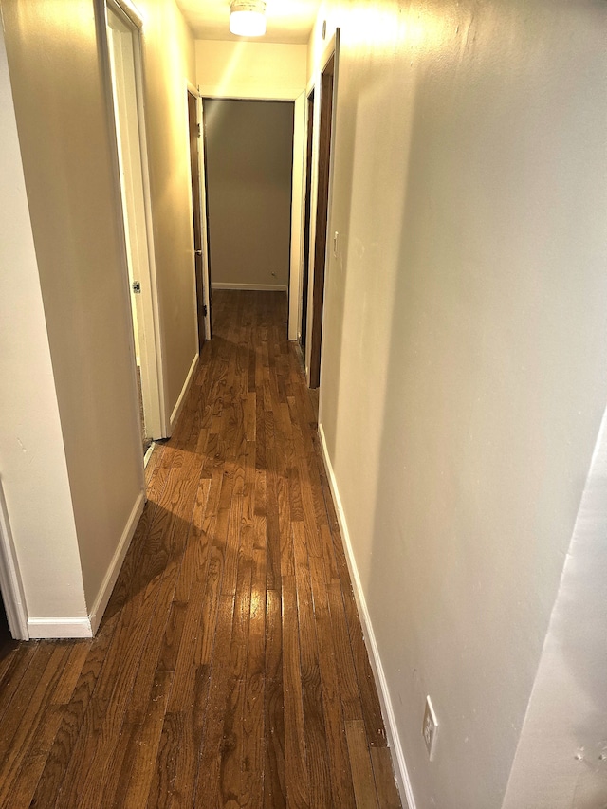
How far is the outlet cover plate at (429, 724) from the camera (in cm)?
120.7
